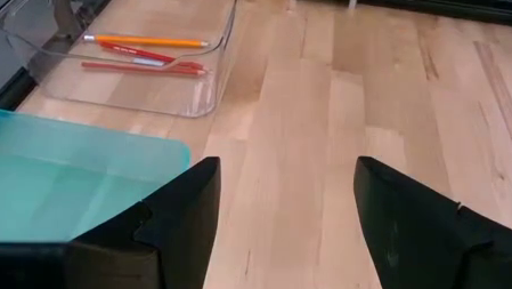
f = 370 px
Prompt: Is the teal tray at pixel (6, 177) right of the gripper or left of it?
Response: Aligning the TCP with the teal tray at pixel (6, 177) requires a shift to the left.

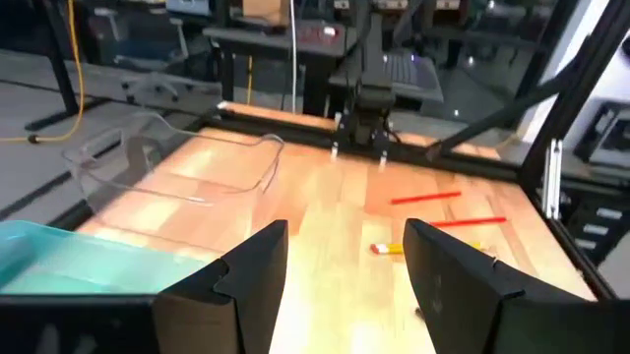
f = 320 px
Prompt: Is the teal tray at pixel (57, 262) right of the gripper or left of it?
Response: Aligning the TCP with the teal tray at pixel (57, 262) requires a shift to the left.

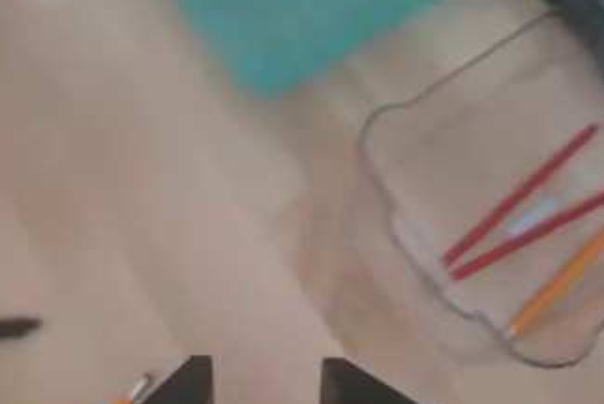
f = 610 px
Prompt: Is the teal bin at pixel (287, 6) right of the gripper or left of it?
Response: Aligning the TCP with the teal bin at pixel (287, 6) requires a shift to the right.

